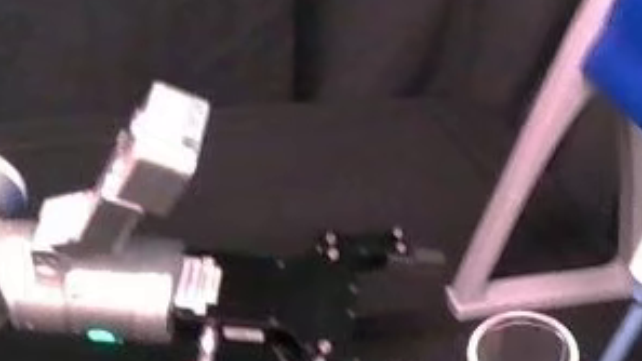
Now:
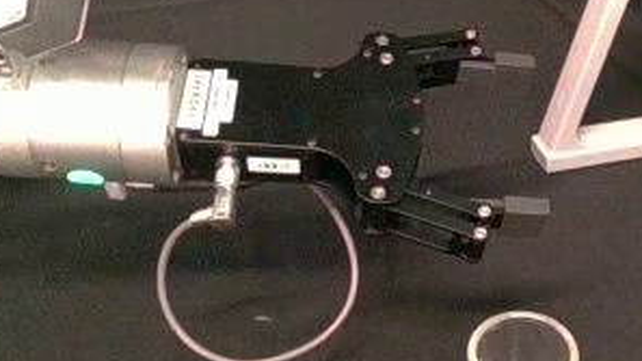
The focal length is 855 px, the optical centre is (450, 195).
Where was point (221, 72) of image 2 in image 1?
[208, 260]
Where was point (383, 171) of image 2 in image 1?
[325, 346]
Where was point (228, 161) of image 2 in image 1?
[210, 331]
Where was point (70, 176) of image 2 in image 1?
[89, 334]
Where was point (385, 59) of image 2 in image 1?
[332, 254]
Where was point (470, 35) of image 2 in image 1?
[397, 233]
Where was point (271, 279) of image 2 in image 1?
out of view
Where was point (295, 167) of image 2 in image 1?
[259, 336]
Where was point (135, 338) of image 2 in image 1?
out of view
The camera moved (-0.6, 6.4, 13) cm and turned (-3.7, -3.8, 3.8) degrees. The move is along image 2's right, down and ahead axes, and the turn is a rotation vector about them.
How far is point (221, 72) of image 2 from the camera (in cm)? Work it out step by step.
In image 1: (208, 260)
Lens distortion: small
Without the rotation = (208, 260) rotated by (3.7, 3.8, -3.8) degrees = (272, 218)
Disparity in y = 218 − 72 = 146 px
Pixels from centre = 218 − 195 = 23 px
Depth = (focal length × move down − pixels from centre × move ahead) ÷ disparity = (855 × 6.4 − 23 × 13) ÷ 146 = (5472 − 299) ÷ 146 = 5173 ÷ 146 = 35.4 cm
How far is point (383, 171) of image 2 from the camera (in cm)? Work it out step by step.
In image 1: (325, 346)
Lens distortion: small
Without the rotation = (325, 346) rotated by (3.7, 3.8, -3.8) degrees = (392, 295)
Disparity in y = 295 − 171 = 124 px
Pixels from centre = 295 − 195 = 100 px
Depth = (focal length × move down − pixels from centre × move ahead) ÷ disparity = (855 × 6.4 − 100 × 13) ÷ 124 = (5472 − 1300) ÷ 124 = 4172 ÷ 124 = 33.6 cm
